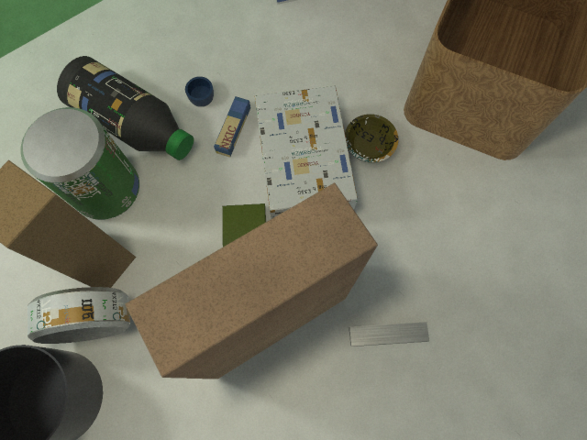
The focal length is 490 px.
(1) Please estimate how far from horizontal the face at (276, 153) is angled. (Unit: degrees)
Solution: 0 deg
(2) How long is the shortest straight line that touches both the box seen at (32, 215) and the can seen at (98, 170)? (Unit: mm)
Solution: 13 mm
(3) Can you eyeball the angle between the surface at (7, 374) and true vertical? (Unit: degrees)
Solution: 1 deg
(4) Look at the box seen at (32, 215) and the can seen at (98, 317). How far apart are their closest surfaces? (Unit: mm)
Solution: 9 mm
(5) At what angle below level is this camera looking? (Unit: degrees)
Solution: 72 deg
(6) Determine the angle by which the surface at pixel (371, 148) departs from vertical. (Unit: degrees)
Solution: 90 deg
